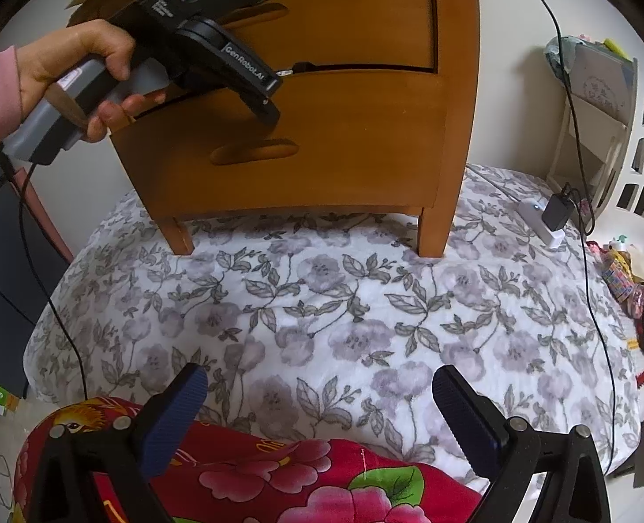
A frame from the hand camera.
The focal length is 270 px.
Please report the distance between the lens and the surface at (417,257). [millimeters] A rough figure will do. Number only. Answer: 393
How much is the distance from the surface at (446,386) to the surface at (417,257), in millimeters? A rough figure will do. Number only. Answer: 319
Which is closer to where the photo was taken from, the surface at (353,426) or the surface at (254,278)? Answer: surface at (353,426)
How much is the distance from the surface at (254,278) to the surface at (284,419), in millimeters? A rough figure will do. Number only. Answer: 212
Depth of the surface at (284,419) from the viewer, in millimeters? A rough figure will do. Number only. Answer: 256
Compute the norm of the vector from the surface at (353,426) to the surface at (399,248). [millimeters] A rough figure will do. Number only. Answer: 269
